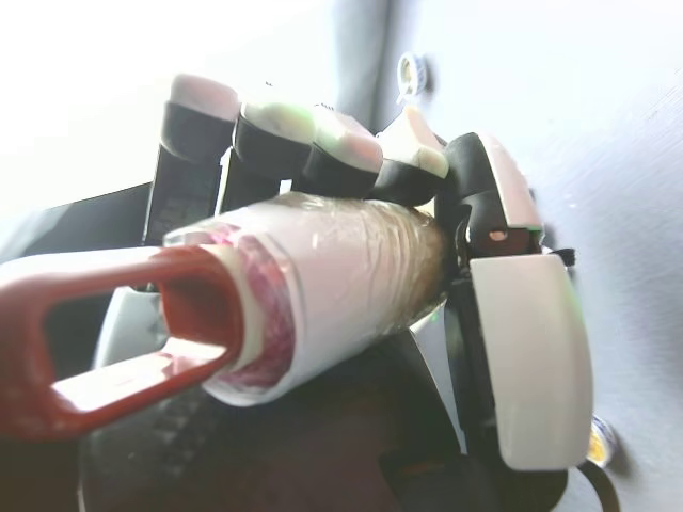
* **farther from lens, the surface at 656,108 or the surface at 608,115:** the surface at 608,115
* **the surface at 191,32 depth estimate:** 0.339 metres
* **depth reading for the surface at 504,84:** 0.249 metres
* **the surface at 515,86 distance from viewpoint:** 0.238 metres
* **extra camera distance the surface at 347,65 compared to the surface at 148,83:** 0.065 metres
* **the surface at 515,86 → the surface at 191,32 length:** 0.321 metres
